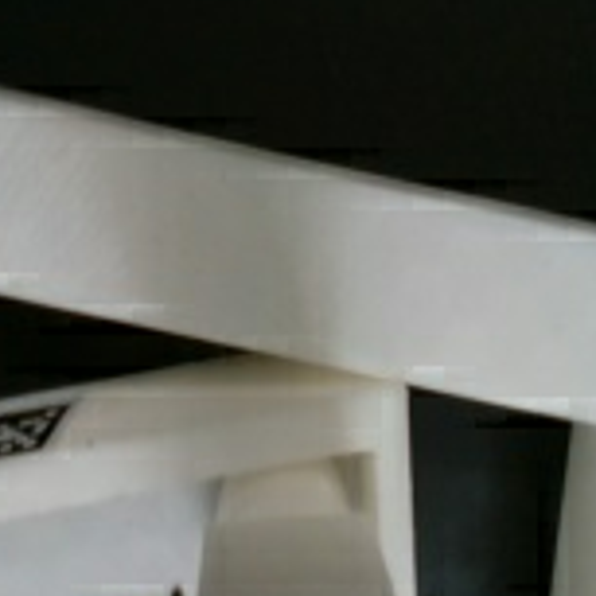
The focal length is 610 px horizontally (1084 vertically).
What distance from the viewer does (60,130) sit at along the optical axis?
0.109 metres

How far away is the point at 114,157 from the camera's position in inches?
4.31

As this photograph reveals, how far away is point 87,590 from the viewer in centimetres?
13.0

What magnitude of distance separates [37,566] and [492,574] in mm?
105

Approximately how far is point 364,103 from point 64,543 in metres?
0.085

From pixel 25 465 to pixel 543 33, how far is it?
0.115 meters

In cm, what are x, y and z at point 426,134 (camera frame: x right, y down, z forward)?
(2.8, -2.0, 13.8)

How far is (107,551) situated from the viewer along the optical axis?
130mm

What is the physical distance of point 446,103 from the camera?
13.7 centimetres

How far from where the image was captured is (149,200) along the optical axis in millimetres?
110

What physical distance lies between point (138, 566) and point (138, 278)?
42mm

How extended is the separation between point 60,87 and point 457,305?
0.288 ft

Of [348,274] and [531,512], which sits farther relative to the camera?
[531,512]

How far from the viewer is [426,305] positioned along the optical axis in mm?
114

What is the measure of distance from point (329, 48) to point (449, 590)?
76mm

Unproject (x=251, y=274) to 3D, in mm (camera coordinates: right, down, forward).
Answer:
(-9, -2, 112)

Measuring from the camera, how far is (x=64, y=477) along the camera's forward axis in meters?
0.100

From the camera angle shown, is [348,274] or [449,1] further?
[449,1]

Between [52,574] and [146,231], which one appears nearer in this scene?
[146,231]

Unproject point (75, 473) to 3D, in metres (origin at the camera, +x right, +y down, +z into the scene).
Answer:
(-0.037, 0.016, 0.100)

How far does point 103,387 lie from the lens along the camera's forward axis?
13.4 cm
